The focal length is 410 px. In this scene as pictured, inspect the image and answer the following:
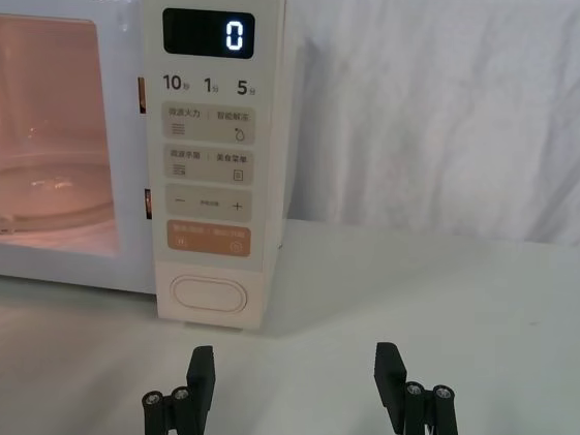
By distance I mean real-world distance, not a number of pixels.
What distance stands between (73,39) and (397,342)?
0.468 metres

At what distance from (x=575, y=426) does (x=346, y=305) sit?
0.179m

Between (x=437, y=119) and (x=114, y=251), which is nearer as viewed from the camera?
(x=114, y=251)

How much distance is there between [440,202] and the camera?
1.990 ft

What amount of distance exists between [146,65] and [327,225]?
332 millimetres

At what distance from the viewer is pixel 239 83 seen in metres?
0.238

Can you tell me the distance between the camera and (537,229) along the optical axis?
60.7 cm

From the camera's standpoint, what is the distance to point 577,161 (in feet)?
1.859

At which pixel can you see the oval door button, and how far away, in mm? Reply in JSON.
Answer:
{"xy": [211, 292], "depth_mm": 296}

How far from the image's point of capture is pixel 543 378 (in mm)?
312

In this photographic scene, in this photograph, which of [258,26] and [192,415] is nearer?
[192,415]

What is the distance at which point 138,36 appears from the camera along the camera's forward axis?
0.758ft

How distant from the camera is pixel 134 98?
0.805 ft

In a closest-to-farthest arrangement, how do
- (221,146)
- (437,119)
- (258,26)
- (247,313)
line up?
(258,26) < (221,146) < (247,313) < (437,119)

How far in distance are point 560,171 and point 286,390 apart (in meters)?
0.514

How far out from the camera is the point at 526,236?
612 mm

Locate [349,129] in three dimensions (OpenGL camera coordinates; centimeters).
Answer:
(8.4, 12.3, -57.6)

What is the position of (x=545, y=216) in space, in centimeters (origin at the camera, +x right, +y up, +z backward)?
(37.0, 0.1, -59.9)
